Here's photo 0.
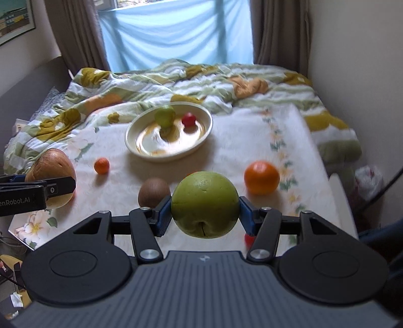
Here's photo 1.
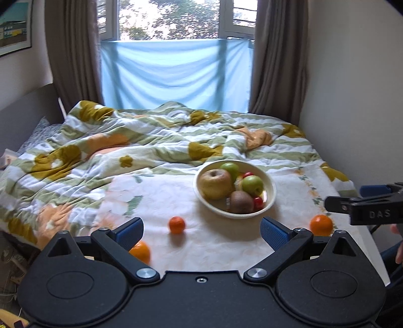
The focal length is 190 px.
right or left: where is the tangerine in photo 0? left
